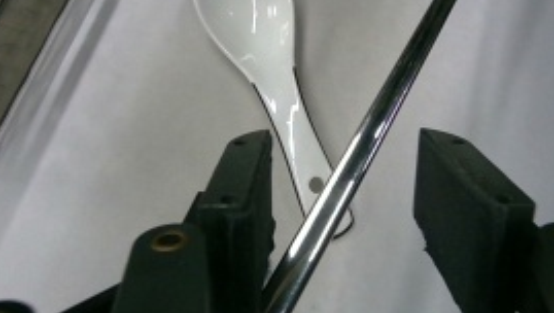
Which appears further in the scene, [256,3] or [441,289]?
[256,3]

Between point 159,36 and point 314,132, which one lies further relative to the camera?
point 159,36

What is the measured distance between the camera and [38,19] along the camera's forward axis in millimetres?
208

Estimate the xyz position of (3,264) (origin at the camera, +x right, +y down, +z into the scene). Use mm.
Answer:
(-109, 43, 188)

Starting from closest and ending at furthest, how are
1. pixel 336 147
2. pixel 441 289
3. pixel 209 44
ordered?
pixel 441 289, pixel 336 147, pixel 209 44

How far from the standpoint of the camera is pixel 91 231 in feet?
0.611

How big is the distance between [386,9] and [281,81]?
0.062 metres

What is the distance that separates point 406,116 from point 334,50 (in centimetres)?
4.4

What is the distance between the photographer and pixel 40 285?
0.599 feet

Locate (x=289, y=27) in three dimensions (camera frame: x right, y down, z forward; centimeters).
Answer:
(0.6, -5.5, 19.0)

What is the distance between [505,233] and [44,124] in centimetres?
19.7

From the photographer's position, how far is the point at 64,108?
0.678 ft

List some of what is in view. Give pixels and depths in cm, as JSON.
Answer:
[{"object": "white ceramic spoon", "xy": [258, 31], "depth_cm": 19.1}]

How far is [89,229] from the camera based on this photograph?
18.7cm

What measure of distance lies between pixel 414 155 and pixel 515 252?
0.108 metres

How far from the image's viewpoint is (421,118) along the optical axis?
180mm

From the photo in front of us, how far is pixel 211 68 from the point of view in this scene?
7.95 inches

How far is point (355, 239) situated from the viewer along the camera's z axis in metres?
0.169
